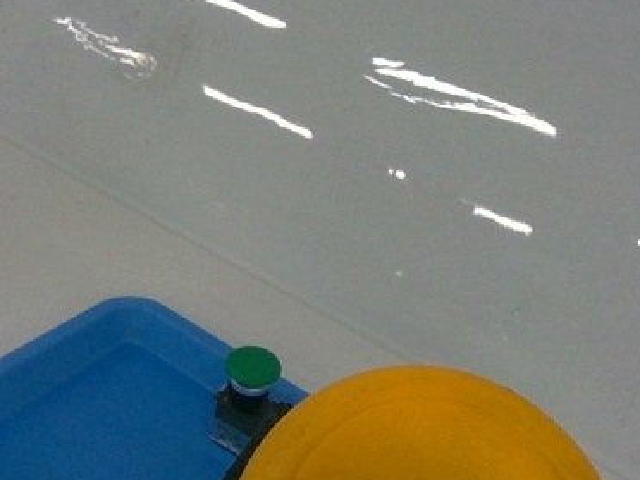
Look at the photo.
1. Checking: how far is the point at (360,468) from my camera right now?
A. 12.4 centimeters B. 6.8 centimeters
B. 6.8 centimeters
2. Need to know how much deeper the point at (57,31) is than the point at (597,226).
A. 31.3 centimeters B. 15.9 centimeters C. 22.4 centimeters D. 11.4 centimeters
C. 22.4 centimeters
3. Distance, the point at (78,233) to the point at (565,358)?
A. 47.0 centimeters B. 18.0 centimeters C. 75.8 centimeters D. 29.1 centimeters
A. 47.0 centimeters
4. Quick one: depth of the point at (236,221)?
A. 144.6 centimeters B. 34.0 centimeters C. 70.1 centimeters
C. 70.1 centimeters
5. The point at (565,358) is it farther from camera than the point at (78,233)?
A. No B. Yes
A. No
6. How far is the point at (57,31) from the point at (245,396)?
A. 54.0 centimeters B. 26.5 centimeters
A. 54.0 centimeters
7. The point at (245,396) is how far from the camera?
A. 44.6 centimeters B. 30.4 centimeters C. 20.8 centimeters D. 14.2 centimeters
A. 44.6 centimeters
